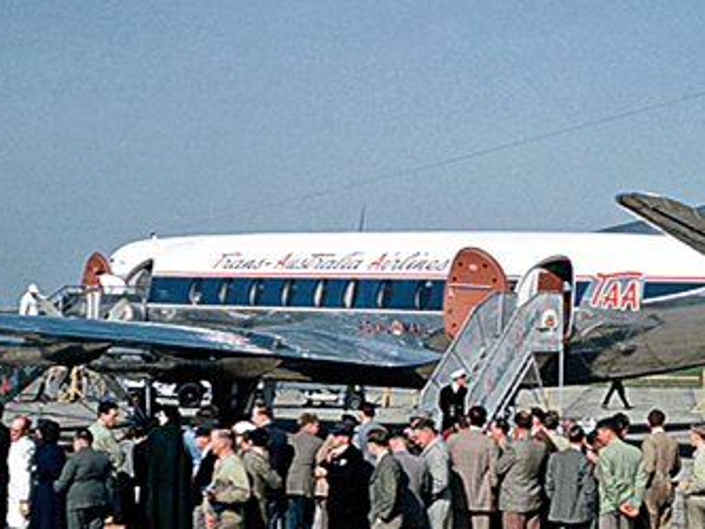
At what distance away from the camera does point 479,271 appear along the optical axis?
24232 millimetres

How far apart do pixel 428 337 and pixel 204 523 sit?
1283 cm

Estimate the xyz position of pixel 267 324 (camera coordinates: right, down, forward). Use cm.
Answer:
(-173, 123, 2814)

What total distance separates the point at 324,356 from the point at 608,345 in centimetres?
536

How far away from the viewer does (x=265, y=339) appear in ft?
85.2

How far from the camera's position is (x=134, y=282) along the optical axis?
103 feet

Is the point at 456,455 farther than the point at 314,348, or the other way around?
the point at 314,348

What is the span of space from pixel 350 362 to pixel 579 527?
1147cm

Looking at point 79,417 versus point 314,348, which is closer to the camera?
point 314,348

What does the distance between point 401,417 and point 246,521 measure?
20604 mm

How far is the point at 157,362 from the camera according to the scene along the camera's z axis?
2768 centimetres

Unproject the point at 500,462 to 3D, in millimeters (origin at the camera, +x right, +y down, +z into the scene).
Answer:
(1493, 1994, 13822)

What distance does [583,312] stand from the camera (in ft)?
74.3

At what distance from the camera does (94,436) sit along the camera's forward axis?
15.0 metres

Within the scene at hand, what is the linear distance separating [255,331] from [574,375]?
23.7ft

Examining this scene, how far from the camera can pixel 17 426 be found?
563 inches

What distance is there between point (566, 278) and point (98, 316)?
1206cm

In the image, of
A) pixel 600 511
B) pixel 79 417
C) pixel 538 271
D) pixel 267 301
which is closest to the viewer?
pixel 600 511

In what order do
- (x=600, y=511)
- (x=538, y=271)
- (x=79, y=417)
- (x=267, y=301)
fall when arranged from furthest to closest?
(x=79, y=417)
(x=267, y=301)
(x=538, y=271)
(x=600, y=511)

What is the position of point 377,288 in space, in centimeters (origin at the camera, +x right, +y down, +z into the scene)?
(48, 46, 2605)

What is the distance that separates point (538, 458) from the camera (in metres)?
13.8

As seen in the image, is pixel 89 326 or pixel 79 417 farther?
pixel 79 417

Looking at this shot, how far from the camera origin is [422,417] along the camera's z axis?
46.7 feet
